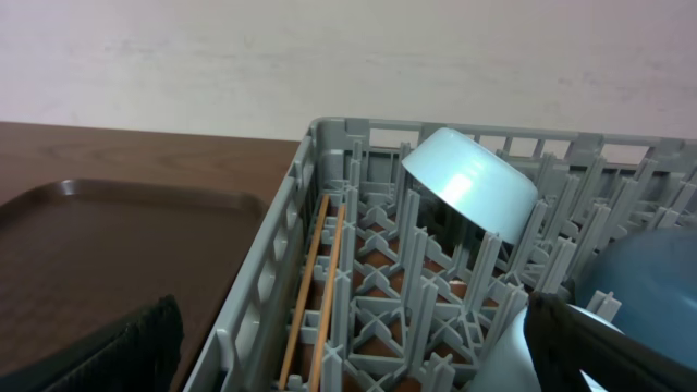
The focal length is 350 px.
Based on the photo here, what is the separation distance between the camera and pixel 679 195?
1.391 feet

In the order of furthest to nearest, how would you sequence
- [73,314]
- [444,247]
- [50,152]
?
[50,152], [444,247], [73,314]

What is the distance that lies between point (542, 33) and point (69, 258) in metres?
0.658

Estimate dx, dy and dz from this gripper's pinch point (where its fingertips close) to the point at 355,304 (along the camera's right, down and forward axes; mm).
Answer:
(9, 57, 200)

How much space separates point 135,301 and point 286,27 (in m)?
0.431

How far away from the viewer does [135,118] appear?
63.9cm

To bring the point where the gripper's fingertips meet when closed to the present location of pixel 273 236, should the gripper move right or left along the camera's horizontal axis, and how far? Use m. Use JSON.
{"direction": "left", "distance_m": 0.048}

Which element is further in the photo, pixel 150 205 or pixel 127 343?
pixel 150 205

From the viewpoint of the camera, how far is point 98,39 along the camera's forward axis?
575 millimetres

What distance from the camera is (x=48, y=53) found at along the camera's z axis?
1.955 feet

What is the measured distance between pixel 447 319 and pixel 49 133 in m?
0.720

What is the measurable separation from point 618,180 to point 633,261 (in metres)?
0.254

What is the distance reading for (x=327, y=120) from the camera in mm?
434

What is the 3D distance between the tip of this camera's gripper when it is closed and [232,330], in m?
0.099

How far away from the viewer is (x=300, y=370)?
0.825 ft

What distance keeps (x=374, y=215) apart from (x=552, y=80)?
37.5 centimetres

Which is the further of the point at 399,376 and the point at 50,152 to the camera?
the point at 50,152

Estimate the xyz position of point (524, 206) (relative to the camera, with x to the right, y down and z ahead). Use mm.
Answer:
(136, 9, 267)

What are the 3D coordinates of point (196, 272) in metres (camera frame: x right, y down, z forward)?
(-0.142, 0.075, 0.336)

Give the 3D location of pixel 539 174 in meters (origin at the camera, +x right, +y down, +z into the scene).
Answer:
(0.246, -0.024, 0.444)

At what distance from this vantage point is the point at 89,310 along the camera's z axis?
292mm

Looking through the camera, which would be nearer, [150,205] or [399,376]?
[399,376]

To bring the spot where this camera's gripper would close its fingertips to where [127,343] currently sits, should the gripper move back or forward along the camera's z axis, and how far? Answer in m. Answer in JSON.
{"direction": "back", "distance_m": 0.021}

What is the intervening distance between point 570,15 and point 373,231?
43.1 cm

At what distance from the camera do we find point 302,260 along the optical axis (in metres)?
0.330

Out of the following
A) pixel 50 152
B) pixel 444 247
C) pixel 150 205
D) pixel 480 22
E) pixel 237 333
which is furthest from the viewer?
pixel 50 152

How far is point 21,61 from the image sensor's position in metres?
0.607
